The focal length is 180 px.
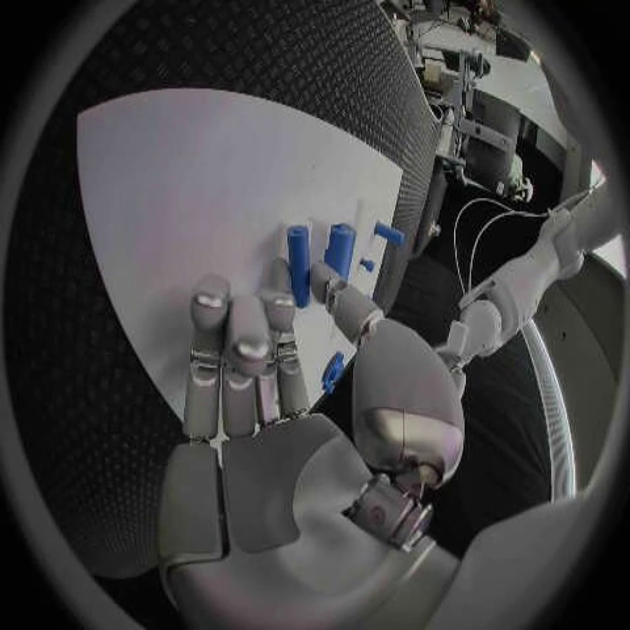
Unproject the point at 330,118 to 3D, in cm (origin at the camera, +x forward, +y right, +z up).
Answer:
(10.9, 1.6, 12.7)

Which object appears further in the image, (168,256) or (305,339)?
(305,339)

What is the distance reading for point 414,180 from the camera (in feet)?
1.086

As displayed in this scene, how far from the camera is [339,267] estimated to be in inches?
5.91

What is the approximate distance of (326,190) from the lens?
13.9 cm

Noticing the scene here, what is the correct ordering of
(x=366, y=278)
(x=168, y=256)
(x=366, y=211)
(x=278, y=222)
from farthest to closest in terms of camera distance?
1. (x=366, y=278)
2. (x=366, y=211)
3. (x=278, y=222)
4. (x=168, y=256)

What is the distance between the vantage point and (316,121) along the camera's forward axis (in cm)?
10.2

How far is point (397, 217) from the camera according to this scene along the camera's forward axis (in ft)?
1.050

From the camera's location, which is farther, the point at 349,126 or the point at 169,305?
the point at 349,126

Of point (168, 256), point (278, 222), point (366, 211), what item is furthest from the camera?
point (366, 211)

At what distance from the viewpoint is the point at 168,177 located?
2.24 inches

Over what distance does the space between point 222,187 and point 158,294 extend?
5.8 centimetres

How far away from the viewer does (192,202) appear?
0.071 m

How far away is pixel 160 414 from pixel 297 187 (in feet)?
0.564

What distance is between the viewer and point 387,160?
0.653 feet

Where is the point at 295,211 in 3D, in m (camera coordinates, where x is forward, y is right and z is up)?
(0.125, -0.011, 0.062)

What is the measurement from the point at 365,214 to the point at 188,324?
213mm

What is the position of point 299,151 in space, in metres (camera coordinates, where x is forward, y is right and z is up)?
(0.104, -0.007, 0.092)

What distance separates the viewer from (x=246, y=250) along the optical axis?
0.352 feet

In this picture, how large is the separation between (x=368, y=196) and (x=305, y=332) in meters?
0.157

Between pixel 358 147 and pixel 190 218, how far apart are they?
165mm

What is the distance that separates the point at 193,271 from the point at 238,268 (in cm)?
3.0

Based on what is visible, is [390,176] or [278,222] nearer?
[278,222]
